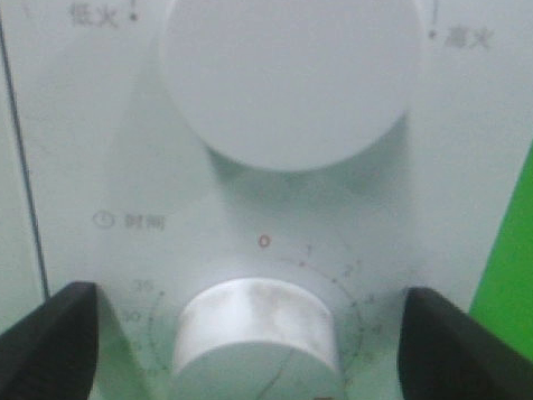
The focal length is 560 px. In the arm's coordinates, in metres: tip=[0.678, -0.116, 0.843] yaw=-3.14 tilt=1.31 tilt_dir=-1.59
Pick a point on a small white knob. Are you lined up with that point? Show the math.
Small white knob: at (254, 362)
Spot straight below the gripper: (255, 323)
Offset right in the picture ≈ -0.001 m
Offset up in the picture ≈ -0.011 m
Picture right, in the arm's axes = (cos(yaw), sin(yaw)) = (cos(-3.14), sin(-3.14)) = (-1.000, -0.002)
Picture up, in the arm's axes = (-sin(yaw), cos(yaw)) = (0.002, -1.000)
Move = offset right × picture right + offset up × picture up = -0.001 × (-1.000, -0.002) + (-0.011) × (0.002, -1.000) = (0.001, 0.011) m
Goal = tip + move = (0.678, -0.116) + (0.001, 0.011) = (0.679, -0.105) m
Distance to move = √(0.001² + 0.011²) = 0.011 m
Lined up (within 0.02 m)? 0.011 < 0.02, so yes
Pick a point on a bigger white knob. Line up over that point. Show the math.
Bigger white knob: at (293, 42)
Spot straight below the gripper: (255, 323)
Offset right in the picture ≈ 0.000 m
Offset up in the picture ≈ -0.005 m, after correcting for the viewing angle (in raw pixels, the point is above the landing spot)
Picture right, in the arm's axes = (cos(yaw), sin(yaw)) = (cos(-3.14), sin(-3.14)) = (-1.000, -0.002)
Picture up, in the arm's axes = (-sin(yaw), cos(yaw)) = (0.002, -1.000)
Move = offset right × picture right + offset up × picture up = 0.000 × (-1.000, -0.002) + (-0.005) × (0.002, -1.000) = (0.000, 0.005) m
Goal = tip + move = (0.678, -0.116) + (0.000, 0.005) = (0.678, -0.111) m
Distance to move = √(0.000² + 0.005²) = 0.005 m
Lined up before moving (within 0.02 m)? 0.005 < 0.02, so yes
